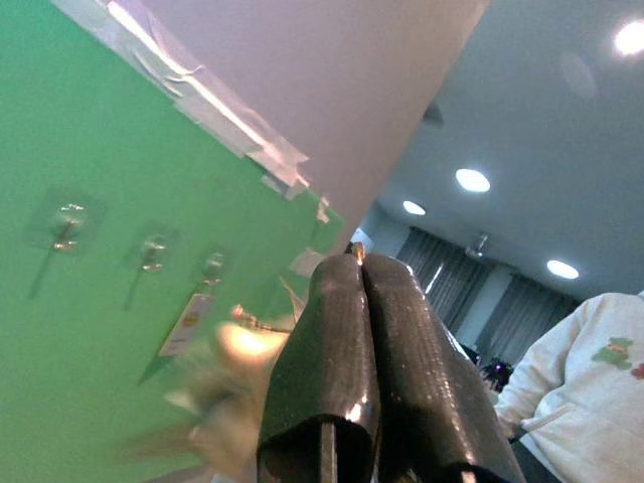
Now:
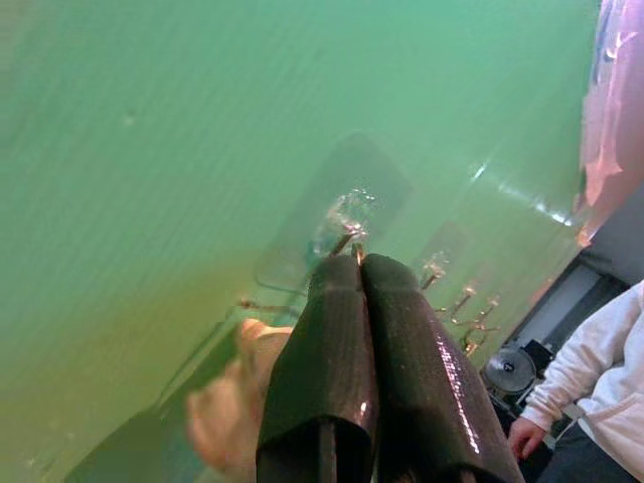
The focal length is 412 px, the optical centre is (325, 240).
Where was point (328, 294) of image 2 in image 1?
on the gripper
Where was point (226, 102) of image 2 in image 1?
out of view
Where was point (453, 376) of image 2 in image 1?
on the gripper
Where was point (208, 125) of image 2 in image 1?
out of view
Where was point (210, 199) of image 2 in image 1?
out of view
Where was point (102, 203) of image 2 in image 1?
out of view
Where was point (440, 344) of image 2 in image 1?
on the gripper
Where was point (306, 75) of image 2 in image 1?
out of view
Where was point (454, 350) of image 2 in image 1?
on the gripper
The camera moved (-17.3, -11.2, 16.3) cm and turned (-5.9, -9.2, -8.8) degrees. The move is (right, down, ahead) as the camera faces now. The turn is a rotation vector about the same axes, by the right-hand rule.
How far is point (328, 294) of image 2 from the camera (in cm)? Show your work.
Match in image 1: it moves with the camera, so can't triangulate
Depth ≈ 7.3 cm
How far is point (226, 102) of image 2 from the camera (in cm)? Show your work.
Match in image 1: out of view, so can't triangulate
Depth ≈ 9.6 cm
